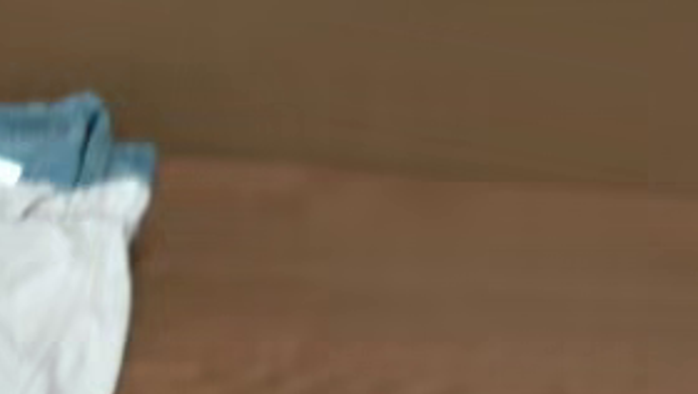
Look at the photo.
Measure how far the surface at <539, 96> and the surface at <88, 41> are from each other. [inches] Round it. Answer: roughly 14 in
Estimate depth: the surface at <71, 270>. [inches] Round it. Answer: roughly 17 in
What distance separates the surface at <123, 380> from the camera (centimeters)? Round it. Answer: roughly 41 cm
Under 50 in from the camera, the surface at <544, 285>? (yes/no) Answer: yes
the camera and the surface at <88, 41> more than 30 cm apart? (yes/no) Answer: yes
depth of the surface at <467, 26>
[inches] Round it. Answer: roughly 23 in
